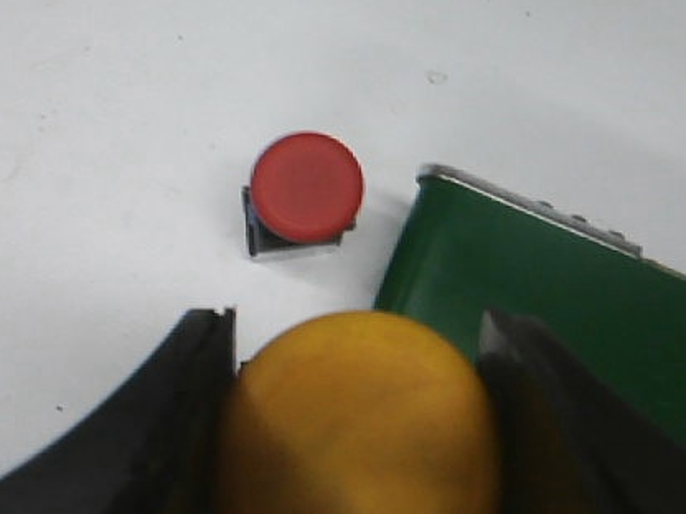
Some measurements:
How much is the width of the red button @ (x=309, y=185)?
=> The red button @ (x=309, y=185): about 3.7 centimeters.
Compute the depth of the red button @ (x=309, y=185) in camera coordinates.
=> Approximately 27.2 centimeters.
